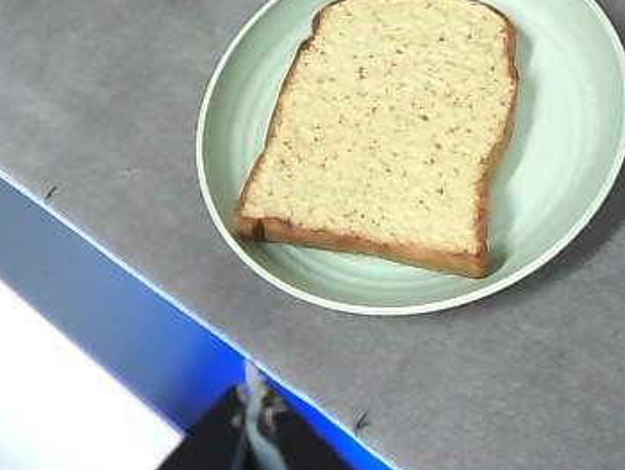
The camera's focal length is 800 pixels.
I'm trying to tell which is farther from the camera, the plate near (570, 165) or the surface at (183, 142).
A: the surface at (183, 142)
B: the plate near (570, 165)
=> A
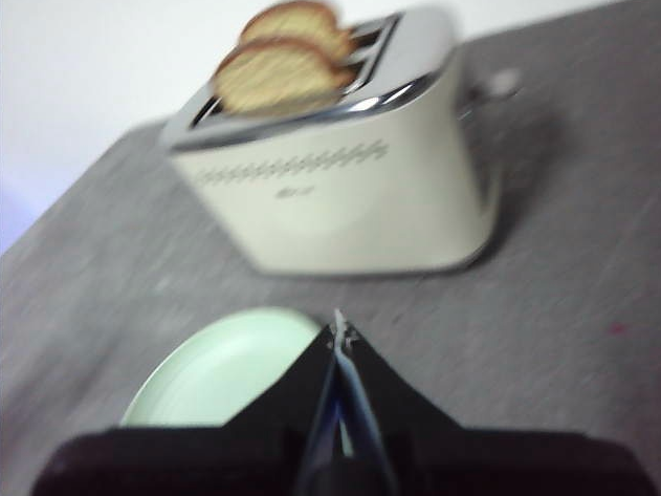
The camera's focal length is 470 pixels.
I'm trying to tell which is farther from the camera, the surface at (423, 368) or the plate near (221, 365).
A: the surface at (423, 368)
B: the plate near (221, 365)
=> B
